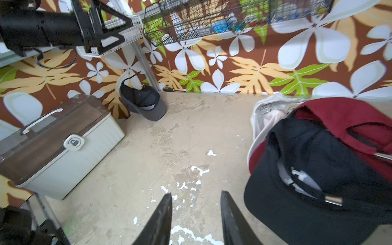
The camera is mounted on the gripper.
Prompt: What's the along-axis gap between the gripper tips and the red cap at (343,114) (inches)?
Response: 7.1 in

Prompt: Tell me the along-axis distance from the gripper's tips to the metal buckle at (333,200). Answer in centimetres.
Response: 9.4 cm

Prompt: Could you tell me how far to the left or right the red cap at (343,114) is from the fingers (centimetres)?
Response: Right by 28.2 cm

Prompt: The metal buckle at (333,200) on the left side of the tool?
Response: No

